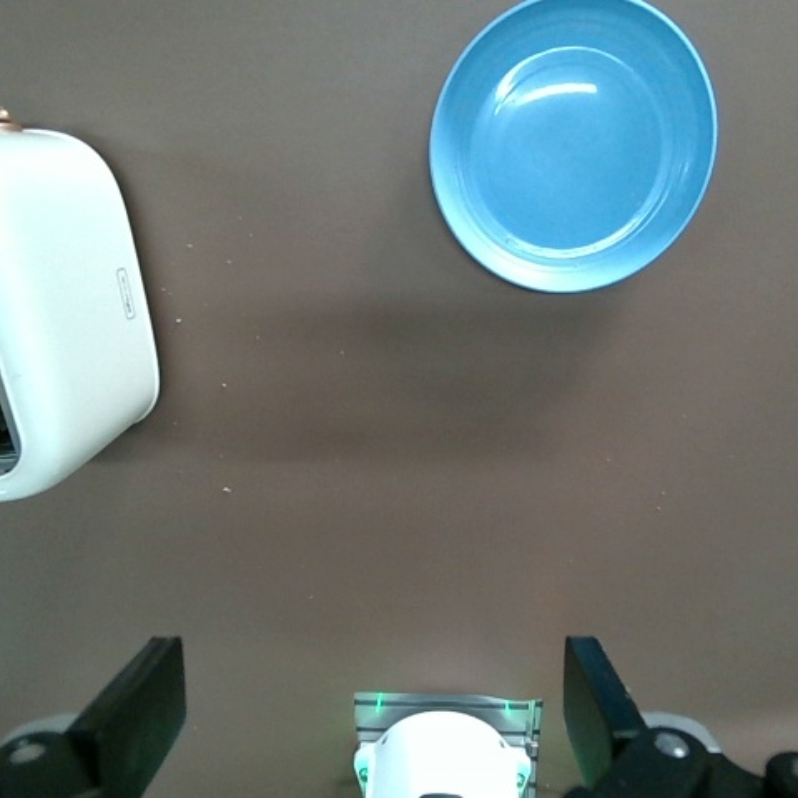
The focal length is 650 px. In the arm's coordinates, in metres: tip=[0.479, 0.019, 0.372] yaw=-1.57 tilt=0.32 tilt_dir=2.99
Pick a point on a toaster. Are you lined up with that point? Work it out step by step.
Toaster: pixel (39, 281)
Going straight down, the gripper lands at: (427, 297)
Error right in the picture ≈ -0.225 m
Error up in the picture ≈ 0.045 m
Picture right, in the arm's axes = (cos(yaw), sin(yaw)) = (cos(-1.57), sin(-1.57)) = (0.001, -1.000)
Picture up, in the arm's axes = (-sin(yaw), cos(yaw)) = (1.000, 0.001)
Move = error right × picture right + error up × picture up = -0.225 × (0.001, -1.000) + 0.045 × (1.000, 0.001) = (0.045, 0.225) m
New position = tip + move = (0.479, 0.019) + (0.045, 0.225) = (0.524, 0.244) m
Distance to move = √(0.045² + 0.225²) = 0.229 m
Lined up (within 0.02 m)? 0.229 ≥ 0.02, so no
